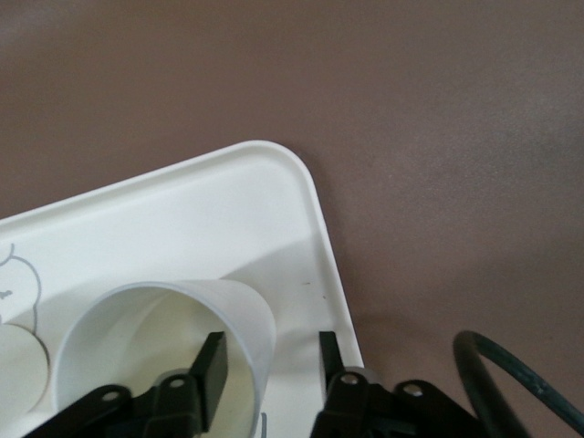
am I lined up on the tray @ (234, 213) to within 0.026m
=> no
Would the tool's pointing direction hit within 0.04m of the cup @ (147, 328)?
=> no
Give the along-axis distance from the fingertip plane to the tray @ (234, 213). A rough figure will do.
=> 0.05m
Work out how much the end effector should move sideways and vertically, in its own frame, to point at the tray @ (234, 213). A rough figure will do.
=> 0.02m left / 0.06m up
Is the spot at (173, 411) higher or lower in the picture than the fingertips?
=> lower
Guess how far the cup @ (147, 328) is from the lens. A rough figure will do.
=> 0.18m
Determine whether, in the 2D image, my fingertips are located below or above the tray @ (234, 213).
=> below
